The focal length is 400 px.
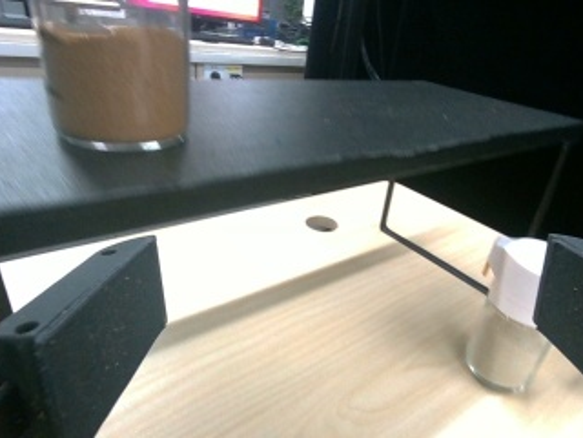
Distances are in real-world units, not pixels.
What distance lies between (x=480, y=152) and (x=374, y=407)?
21.1cm

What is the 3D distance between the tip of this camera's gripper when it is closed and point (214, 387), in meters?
0.244

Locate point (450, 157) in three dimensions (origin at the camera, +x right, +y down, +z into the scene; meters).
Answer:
(0.106, -0.041, 0.257)

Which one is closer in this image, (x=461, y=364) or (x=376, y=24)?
(x=461, y=364)

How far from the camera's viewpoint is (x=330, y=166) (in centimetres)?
20.4

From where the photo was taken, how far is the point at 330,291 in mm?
436

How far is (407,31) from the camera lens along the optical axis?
1.224 m

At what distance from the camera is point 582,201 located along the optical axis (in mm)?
769

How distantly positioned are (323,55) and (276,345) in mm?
1279

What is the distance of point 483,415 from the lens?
0.310 meters

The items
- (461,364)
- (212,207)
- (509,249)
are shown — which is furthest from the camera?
(461,364)

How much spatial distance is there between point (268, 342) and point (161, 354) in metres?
0.091

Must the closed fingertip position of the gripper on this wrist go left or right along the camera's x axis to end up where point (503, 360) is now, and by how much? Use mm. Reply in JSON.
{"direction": "right", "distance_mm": 160}

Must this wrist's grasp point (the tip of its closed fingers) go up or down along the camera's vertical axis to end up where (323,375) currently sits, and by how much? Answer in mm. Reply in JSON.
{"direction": "down", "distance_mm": 125}

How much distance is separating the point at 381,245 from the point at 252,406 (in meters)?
0.308

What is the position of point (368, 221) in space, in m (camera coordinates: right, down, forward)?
(0.120, 0.004, 0.606)

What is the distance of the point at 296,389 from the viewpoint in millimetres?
314

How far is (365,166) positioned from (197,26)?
1.862 metres

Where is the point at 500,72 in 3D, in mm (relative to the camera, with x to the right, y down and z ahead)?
(510, -358, 929)

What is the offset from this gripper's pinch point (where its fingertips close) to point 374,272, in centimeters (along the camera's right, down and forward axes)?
(8.5, 5.9, 36.7)

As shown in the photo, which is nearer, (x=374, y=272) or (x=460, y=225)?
(x=374, y=272)

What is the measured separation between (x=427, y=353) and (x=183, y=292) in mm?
246

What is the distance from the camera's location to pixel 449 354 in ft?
1.203

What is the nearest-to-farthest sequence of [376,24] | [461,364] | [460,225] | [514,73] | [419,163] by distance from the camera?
1. [419,163]
2. [461,364]
3. [460,225]
4. [514,73]
5. [376,24]

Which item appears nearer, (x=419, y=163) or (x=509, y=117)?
(x=419, y=163)

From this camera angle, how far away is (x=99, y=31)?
0.166 metres

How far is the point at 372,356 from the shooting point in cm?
35.4
